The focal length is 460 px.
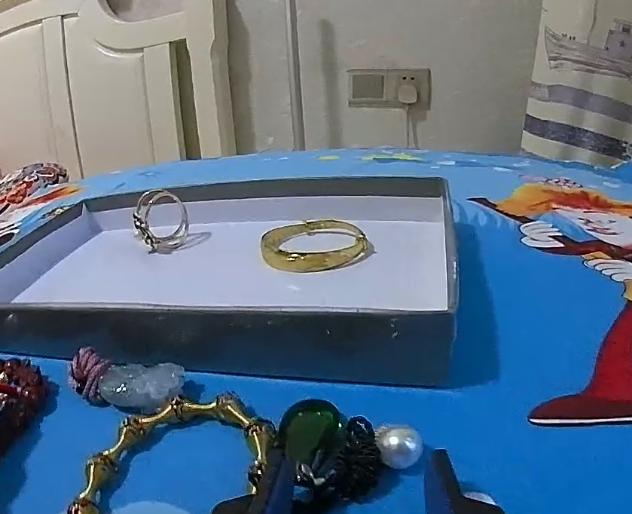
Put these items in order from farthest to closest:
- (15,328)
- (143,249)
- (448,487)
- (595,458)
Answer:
(143,249), (15,328), (595,458), (448,487)

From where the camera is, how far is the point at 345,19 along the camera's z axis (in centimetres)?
92.1

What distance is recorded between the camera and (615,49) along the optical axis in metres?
0.54

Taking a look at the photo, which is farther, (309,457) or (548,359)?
(548,359)

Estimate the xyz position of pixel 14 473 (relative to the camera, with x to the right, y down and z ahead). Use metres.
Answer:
(-0.118, 0.074, 0.136)

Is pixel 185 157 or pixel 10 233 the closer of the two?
pixel 10 233

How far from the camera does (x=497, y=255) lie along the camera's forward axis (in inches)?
10.38

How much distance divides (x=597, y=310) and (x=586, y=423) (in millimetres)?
86

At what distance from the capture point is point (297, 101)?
95.3 cm

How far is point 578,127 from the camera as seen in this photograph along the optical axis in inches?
23.79

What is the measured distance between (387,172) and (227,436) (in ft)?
1.15

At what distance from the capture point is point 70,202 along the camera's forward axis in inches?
19.08

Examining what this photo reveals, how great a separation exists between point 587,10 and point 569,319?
0.61 meters

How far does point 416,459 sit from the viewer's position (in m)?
0.13

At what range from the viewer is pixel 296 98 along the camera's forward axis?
0.95 meters

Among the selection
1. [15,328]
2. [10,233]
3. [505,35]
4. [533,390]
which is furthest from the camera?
[505,35]

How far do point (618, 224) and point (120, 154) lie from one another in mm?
1107

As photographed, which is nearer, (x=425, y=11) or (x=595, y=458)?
(x=595, y=458)

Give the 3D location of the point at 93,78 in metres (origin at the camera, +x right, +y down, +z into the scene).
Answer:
(-0.562, -0.478, 1.030)

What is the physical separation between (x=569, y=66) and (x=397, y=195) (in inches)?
19.91

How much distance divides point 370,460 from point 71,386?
0.13 metres

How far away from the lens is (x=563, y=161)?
0.51 metres

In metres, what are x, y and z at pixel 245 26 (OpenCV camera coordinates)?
(-0.167, -0.533, 0.964)
